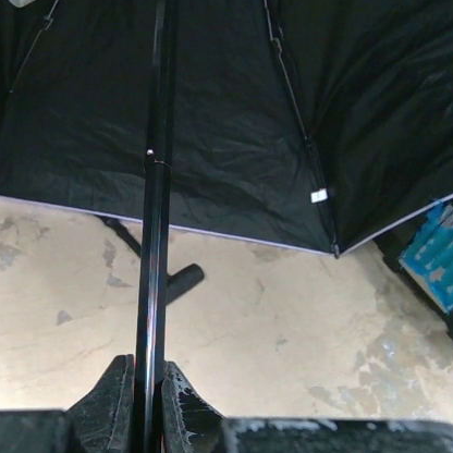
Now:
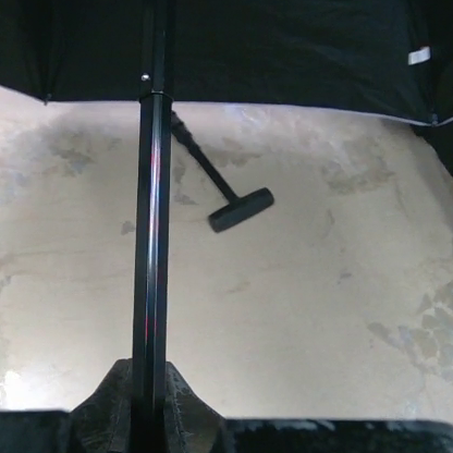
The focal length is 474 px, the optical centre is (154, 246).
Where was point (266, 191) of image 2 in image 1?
[195, 266]
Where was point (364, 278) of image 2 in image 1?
[299, 342]
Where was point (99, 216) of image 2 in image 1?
[33, 308]
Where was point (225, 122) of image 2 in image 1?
hidden
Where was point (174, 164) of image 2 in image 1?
[105, 248]
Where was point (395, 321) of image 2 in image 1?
[334, 382]
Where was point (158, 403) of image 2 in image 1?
on the gripper
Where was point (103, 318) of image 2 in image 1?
hidden
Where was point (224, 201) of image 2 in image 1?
hidden
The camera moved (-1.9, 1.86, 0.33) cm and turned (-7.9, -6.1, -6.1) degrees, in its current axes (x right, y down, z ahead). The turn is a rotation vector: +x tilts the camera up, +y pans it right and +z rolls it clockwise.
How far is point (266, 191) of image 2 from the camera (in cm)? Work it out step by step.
Same point in image 1: (195, 266)
Lens distortion: small
With the camera's turn undone = (195, 266) rotated by (7.9, 6.1, 6.1) degrees = (248, 207)
Shift in x = 248 - 266 = -18 px
Pixels from centre = 248 - 154 = 94 px
Depth = (focal length * move right - pixels from centre * move ahead) / shift = (474 * (-1.9) - 94 * 0.33) / (-18) = (-900.6 - 31.02) / (-18) = -931.62 / (-18) = 51.8 cm
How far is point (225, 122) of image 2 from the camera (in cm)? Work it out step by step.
Same point in image 1: hidden, so can't triangulate
Depth ≈ 58.4 cm
